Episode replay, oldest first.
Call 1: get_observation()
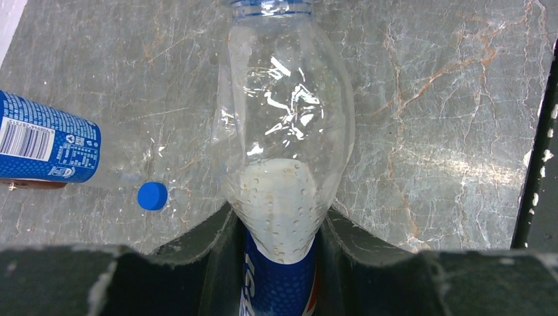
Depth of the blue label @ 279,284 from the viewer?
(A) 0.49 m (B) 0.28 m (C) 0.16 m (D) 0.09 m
(D)
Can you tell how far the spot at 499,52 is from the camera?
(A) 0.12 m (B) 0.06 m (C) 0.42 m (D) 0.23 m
(D)
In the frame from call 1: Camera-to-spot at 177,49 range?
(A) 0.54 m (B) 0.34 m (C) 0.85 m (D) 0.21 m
(B)
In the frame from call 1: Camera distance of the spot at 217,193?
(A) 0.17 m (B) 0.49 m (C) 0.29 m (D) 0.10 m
(C)
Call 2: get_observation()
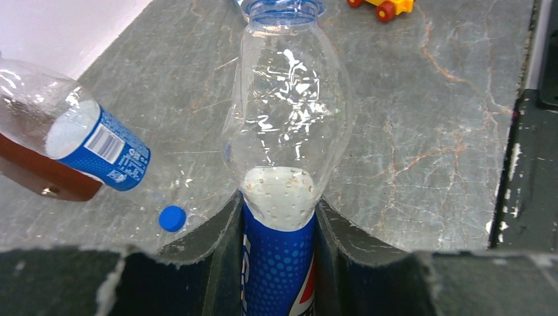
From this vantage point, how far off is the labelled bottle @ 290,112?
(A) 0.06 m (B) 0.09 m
(B)
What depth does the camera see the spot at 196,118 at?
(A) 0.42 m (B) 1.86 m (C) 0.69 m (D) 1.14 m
(A)
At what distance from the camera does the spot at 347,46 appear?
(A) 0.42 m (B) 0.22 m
(A)
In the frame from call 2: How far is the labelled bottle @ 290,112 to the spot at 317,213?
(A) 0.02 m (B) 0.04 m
(B)
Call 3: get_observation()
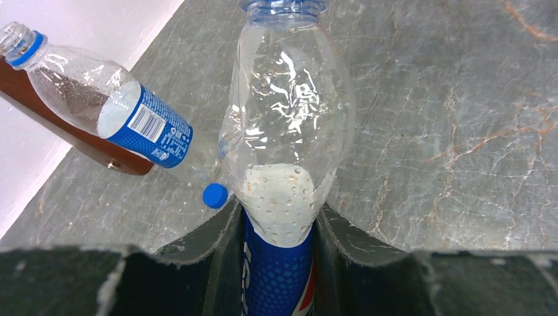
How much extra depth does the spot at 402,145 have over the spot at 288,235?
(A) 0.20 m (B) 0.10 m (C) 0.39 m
(A)
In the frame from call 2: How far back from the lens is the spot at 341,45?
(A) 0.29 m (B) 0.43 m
(B)
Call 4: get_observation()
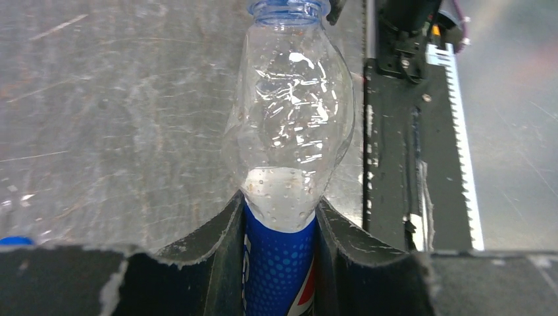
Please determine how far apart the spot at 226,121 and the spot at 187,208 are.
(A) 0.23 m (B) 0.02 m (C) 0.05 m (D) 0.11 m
(D)
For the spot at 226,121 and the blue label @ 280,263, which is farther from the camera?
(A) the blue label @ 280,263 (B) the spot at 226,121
(B)
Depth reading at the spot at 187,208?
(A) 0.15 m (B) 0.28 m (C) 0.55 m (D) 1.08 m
(B)
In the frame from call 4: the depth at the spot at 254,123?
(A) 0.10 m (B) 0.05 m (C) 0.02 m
(A)
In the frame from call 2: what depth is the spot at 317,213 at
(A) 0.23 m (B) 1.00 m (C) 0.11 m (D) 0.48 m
(C)
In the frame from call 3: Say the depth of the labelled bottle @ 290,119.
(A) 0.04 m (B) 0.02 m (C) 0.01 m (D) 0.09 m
(D)
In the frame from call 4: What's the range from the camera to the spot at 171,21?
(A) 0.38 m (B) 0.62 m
(A)
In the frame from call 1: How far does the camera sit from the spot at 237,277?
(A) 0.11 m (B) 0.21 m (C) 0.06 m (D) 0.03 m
(A)
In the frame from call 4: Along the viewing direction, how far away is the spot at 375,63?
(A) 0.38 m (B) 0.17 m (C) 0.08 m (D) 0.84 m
(A)
